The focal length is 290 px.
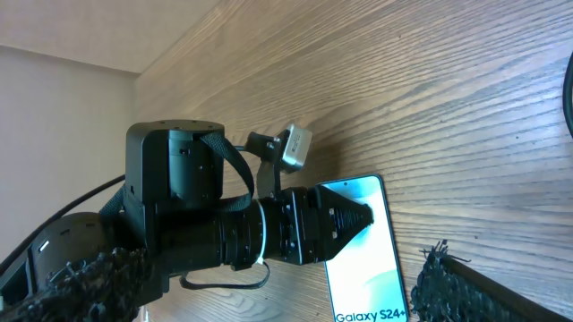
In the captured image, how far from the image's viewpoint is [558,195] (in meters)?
0.216

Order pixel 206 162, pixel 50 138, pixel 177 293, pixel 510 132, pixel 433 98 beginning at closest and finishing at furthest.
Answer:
pixel 206 162, pixel 510 132, pixel 433 98, pixel 177 293, pixel 50 138

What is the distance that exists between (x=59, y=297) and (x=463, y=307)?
97 mm

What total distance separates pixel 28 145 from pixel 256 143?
0.742 m

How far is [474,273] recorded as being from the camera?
0.247ft

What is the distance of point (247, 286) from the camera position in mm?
483

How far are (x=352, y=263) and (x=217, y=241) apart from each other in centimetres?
17.1

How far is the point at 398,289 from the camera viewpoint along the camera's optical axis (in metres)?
0.296

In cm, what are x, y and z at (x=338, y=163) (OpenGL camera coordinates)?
(6.8, -0.4, -35.7)

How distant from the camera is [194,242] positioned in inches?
9.06

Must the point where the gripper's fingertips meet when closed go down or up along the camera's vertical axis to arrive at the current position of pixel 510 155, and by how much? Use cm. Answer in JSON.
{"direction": "up", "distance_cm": 3.8}

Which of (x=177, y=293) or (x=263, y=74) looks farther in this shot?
(x=177, y=293)

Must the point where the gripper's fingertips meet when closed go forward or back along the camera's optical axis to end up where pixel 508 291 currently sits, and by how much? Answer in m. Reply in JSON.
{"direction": "back", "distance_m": 0.028}

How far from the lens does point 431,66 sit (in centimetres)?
27.7

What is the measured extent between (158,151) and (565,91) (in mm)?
296

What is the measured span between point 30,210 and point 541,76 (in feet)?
3.232

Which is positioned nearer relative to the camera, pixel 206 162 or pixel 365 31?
pixel 206 162

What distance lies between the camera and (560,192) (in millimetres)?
215

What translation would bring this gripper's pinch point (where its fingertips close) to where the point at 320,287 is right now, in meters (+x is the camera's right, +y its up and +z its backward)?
(0.048, -0.134, -0.287)

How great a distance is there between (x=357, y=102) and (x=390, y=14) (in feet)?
0.317

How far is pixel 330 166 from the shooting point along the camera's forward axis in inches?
14.37

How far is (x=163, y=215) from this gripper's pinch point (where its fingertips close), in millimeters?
148

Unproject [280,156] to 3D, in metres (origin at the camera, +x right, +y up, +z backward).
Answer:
(-0.003, 0.003, -0.287)

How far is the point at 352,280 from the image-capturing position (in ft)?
1.090

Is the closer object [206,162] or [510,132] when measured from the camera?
[206,162]

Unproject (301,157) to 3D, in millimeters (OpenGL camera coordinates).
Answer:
(17, 2, -290)

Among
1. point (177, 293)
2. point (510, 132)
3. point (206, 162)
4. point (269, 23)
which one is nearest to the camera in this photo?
point (206, 162)
